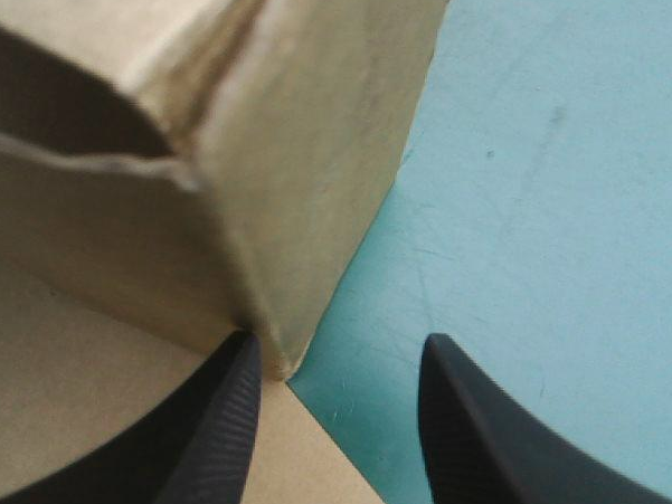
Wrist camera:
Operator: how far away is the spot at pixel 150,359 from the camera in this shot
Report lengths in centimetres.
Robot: Approx. 23 centimetres.
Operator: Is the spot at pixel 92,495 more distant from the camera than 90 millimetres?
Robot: No.
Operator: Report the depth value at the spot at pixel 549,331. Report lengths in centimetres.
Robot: Approx. 23 centimetres.
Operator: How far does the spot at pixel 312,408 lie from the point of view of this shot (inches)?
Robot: Approx. 9 inches.
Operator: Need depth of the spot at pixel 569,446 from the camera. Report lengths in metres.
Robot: Approx. 0.08 metres.
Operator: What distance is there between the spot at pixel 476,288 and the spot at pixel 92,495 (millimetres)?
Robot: Approx. 194 millimetres.
